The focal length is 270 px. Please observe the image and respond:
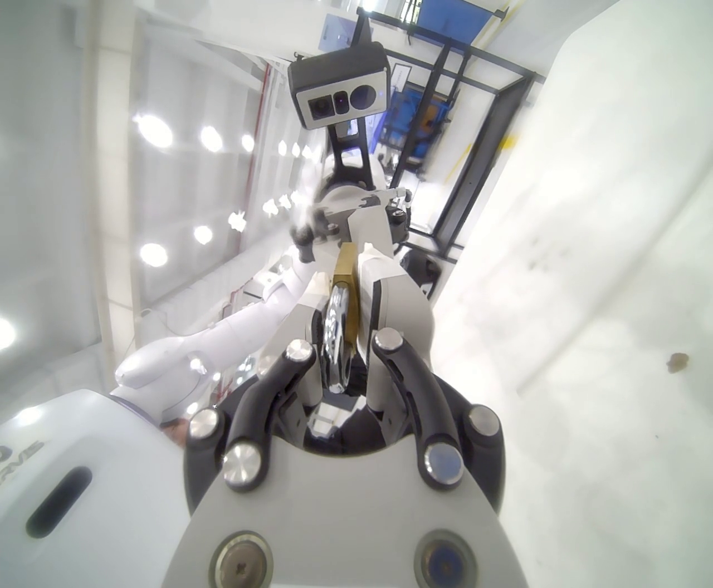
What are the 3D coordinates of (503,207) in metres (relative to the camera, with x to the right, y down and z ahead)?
(0.252, -0.129, 0.449)

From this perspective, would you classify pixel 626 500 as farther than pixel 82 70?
No

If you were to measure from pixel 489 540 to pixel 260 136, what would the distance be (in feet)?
19.84

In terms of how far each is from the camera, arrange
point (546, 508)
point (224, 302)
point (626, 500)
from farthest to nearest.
point (224, 302) → point (546, 508) → point (626, 500)

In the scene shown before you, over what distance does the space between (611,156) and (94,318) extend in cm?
587.2

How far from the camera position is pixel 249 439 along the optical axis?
6.4cm

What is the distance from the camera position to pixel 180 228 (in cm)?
449.1

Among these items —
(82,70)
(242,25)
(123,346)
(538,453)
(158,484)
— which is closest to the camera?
(538,453)

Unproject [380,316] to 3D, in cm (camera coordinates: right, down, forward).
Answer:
(1.0, 1.2, 10.0)

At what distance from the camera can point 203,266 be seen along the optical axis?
211.72 inches

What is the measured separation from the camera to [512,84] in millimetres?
1073

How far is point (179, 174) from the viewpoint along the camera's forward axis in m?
4.06

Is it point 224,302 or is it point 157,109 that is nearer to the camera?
point 157,109

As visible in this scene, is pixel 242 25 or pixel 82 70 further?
pixel 242 25

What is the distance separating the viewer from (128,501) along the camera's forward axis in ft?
0.82

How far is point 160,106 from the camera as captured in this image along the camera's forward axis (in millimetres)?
3418

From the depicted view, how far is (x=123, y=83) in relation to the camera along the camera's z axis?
9.302ft

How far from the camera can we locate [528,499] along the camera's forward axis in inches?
8.69

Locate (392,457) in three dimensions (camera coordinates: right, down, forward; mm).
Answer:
(9, 41, 62)

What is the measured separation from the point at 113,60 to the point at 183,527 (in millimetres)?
4540

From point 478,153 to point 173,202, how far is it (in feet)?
15.14

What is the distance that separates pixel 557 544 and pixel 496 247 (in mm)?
362

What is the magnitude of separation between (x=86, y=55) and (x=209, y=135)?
176.9cm
